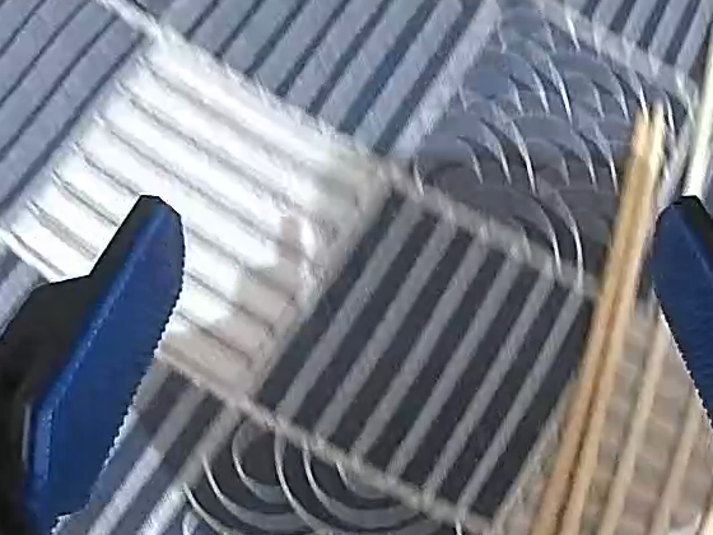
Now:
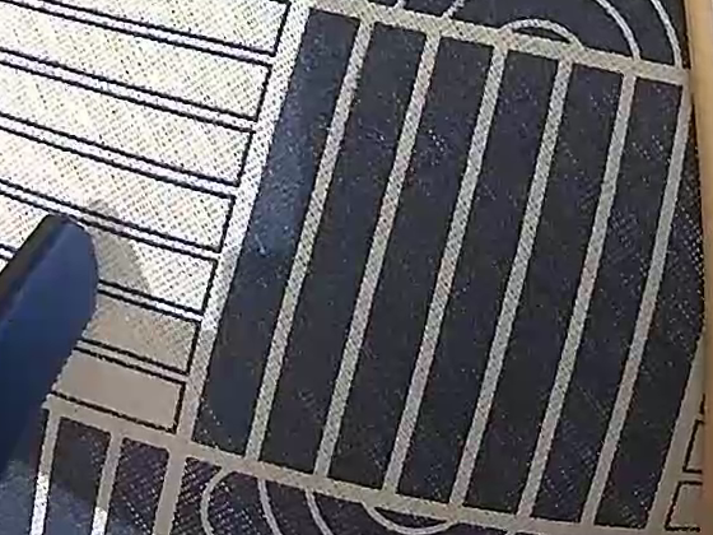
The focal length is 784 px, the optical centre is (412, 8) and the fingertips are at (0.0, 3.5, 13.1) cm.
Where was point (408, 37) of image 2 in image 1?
[437, 218]
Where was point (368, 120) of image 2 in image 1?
[405, 254]
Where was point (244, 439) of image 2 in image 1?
[277, 404]
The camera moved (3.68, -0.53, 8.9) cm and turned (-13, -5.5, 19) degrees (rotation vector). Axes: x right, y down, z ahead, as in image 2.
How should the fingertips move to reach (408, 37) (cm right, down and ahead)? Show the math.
Match in image 1: (437, 218)
Lens distortion: small
Corrected for the turn = (437, 218) rotated by (13, 5.5, -19) degrees = (547, 8)
Parallax in x = 547 - 408 = 139 px
Pixels from centre = 547 - 412 = 135 px
Depth = (focal length * move right - pixels from centre * move ahead) / parallax = (784 * 3.68 - 135 * 8.9) / 139 = (2885.12 - 1201.5) / 139 = 1683.62 / 139 = 12.1 cm
Right of the camera = (x - centre x) * depth / focal length = (408 - 412) * 12.1 / 784 = -0.1 cm
Down from the camera = (y - centre y) * depth / focal length = (37 - 8) * 12.1 / 784 = 0.4 cm
Offset = (right, down, depth) - fingertips = (-0.1, 0.4, 12.1) - (0.0, 3.5, 13.1) = (-0.1, -3.1, -1.0) cm
Between the fingers? no
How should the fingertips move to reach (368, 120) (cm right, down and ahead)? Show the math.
Match in image 1: (405, 254)
Lens distortion: small
Corrected for the turn = (405, 254) rotated by (13, 5.5, -19) degrees = (527, 50)
Parallax in x = 527 - 368 = 159 px
Pixels from centre = 527 - 412 = 115 px
Depth = (focal length * move right - pixels from centre * move ahead) / parallax = (784 * 3.68 - 115 * 8.9) / 159 = (2885.12 - 1023.5) / 159 = 1861.62 / 159 = 11.7 cm
Right of the camera = (x - centre x) * depth / focal length = (368 - 412) * 11.7 / 784 = -0.7 cm
Down from the camera = (y - centre y) * depth / focal length = (120 - 8) * 11.7 / 784 = 1.7 cm
Offset = (right, down, depth) - fingertips = (-0.7, 1.7, 11.7) - (0.0, 3.5, 13.1) = (-0.7, -1.8, -1.4) cm
Between the fingers? no
